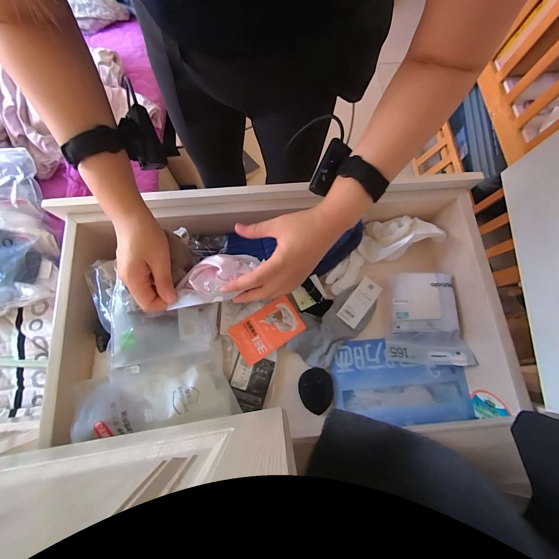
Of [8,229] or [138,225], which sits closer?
[138,225]

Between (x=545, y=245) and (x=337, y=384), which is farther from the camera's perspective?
(x=337, y=384)

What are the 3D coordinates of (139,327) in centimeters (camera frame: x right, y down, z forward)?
(-22.4, 7.7, 40.4)

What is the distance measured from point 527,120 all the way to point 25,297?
1417 millimetres

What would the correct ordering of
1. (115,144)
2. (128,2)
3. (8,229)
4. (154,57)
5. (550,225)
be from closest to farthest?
(115,144)
(550,225)
(154,57)
(8,229)
(128,2)

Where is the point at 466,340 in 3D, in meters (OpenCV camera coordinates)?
(0.328, 0.108, 0.444)

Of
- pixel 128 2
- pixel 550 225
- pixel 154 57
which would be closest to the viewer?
pixel 550 225

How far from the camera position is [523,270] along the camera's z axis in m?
0.369

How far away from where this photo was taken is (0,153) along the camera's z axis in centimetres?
55.9

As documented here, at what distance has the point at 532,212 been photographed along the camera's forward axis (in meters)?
0.363

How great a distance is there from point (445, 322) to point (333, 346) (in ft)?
0.667

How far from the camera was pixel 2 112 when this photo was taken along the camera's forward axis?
612 mm

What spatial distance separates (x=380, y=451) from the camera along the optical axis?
0.303m

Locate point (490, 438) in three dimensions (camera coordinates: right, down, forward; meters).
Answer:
(0.253, 0.191, 0.302)

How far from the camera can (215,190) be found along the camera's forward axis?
1.410 ft

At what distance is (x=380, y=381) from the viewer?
45.6cm

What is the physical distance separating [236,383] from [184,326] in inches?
5.54

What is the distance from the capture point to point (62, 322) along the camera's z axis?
1.263 feet

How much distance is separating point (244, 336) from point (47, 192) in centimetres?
67.6

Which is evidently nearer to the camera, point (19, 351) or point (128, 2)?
point (19, 351)

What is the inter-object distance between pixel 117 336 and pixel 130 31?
3.473 feet

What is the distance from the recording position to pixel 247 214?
1.604ft

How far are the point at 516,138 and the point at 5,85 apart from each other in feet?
4.563
